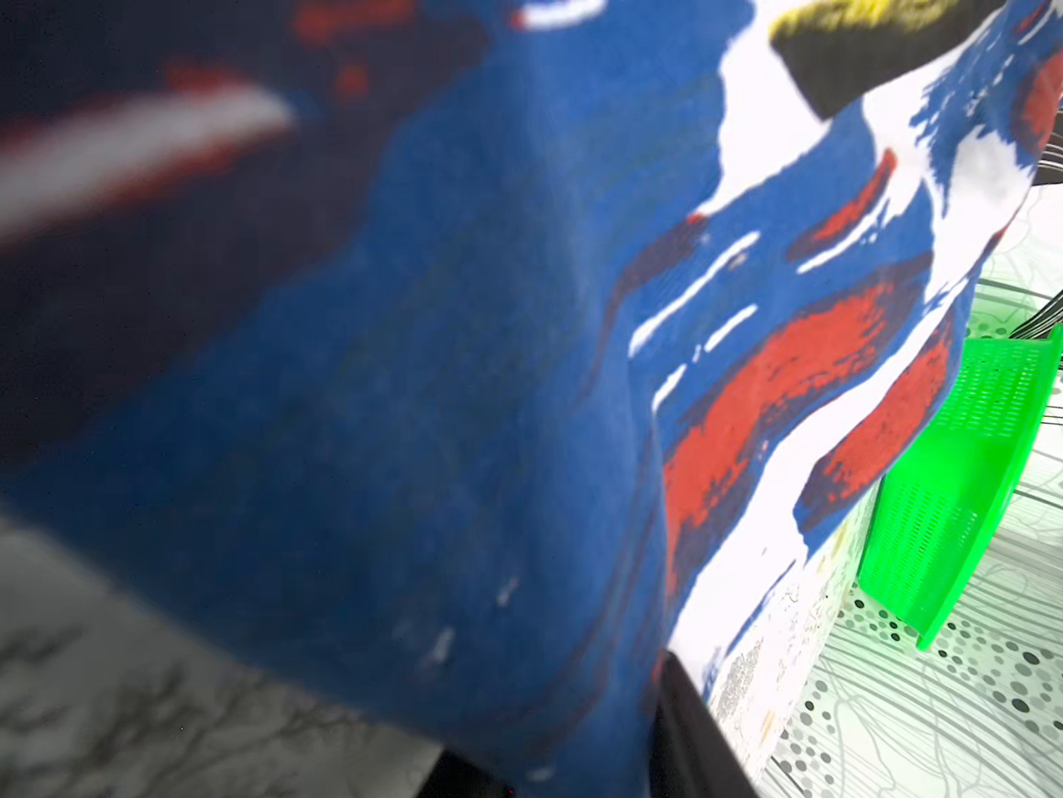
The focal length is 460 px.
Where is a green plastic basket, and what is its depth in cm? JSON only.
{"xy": [949, 483], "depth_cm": 45.9}
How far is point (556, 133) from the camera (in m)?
0.049
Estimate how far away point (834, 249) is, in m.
0.104
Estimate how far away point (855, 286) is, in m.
0.114
